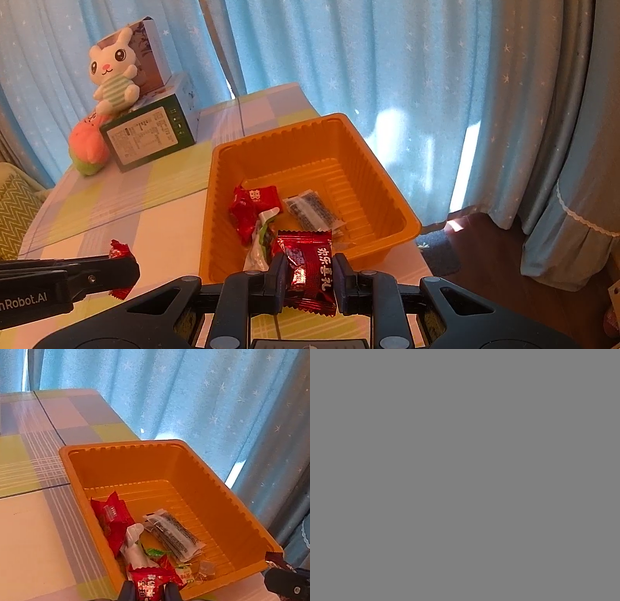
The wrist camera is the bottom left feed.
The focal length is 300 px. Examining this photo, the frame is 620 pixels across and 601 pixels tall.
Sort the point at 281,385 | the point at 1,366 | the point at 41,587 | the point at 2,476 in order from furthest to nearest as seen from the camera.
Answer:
the point at 281,385 > the point at 1,366 > the point at 2,476 > the point at 41,587

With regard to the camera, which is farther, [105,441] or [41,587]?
[105,441]

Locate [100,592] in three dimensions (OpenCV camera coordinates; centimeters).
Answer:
(-6.2, 13.1, 31.3)

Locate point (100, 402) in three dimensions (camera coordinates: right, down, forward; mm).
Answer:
(-137, -187, 735)

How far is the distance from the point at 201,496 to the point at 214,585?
7.48 inches

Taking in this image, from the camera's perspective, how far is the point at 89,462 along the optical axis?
43.3 cm

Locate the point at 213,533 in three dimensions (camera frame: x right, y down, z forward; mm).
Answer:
(86, 83, 423)

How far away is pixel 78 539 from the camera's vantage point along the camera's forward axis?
36.9 centimetres

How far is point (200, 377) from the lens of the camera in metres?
0.914

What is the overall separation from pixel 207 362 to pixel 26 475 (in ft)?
2.216

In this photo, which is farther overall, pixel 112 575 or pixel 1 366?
pixel 1 366

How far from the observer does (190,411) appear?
38.75 inches

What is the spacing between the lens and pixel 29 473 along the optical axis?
0.446 meters

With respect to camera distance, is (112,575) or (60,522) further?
(60,522)

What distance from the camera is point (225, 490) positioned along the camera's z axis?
41.8 centimetres

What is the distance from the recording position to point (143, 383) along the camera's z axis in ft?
2.854

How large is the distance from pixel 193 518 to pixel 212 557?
0.249 feet

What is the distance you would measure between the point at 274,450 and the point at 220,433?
1.091 ft

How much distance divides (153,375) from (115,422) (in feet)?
0.905

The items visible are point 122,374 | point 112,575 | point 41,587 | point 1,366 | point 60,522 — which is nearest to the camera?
point 112,575

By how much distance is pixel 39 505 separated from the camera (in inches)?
15.68

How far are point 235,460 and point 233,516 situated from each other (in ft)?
2.327

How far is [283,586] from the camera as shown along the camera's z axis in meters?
0.194
